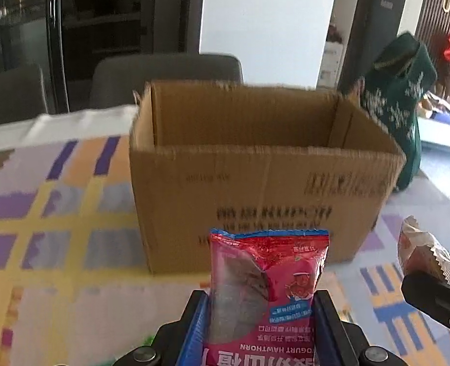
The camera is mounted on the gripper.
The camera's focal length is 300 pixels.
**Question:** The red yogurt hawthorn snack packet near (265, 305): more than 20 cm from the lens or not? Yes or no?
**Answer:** No

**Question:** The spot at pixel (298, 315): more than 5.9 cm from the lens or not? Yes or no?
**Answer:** Yes

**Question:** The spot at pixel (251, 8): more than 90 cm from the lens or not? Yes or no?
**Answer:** Yes

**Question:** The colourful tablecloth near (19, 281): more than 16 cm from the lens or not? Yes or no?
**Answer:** Yes

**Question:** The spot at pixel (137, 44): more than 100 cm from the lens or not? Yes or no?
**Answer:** Yes

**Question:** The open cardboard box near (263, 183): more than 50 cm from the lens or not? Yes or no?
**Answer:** No

